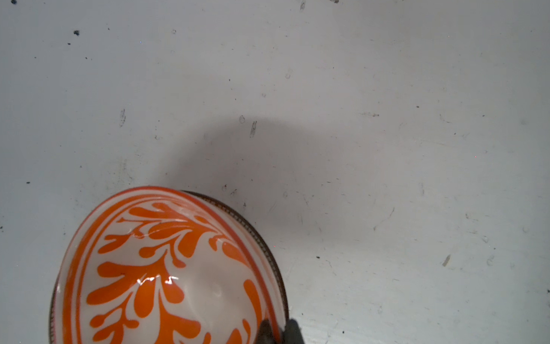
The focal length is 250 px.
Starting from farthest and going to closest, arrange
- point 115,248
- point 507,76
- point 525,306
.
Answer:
point 507,76, point 525,306, point 115,248

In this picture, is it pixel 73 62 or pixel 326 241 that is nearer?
pixel 326 241

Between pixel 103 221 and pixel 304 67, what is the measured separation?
0.156 meters

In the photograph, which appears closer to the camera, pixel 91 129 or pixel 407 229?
pixel 407 229

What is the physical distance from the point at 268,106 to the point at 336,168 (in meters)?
0.065

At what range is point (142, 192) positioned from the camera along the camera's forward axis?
0.109 metres

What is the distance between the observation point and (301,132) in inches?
7.25

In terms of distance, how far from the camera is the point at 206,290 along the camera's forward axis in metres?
0.127

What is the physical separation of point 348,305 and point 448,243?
7.9cm

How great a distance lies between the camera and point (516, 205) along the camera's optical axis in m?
0.170

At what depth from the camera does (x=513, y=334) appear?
15.9cm

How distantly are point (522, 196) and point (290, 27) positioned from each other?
0.647 feet

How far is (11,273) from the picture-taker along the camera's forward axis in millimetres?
181

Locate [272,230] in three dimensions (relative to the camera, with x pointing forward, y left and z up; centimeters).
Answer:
(17.6, 0.2, -3.9)

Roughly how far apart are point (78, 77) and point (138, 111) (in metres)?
0.055

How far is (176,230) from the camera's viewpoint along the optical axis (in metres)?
0.128

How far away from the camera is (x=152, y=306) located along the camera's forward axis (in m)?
0.129

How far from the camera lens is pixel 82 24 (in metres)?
0.204

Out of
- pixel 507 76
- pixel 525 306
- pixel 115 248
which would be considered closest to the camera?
pixel 115 248

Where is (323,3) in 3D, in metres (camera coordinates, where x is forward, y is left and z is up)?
(0.196, -0.037, 0.117)

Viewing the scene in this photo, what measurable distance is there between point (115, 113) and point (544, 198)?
309mm

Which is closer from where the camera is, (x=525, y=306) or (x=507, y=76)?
(x=525, y=306)

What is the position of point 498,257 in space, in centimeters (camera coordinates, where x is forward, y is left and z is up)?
(16.6, -15.0, -5.4)
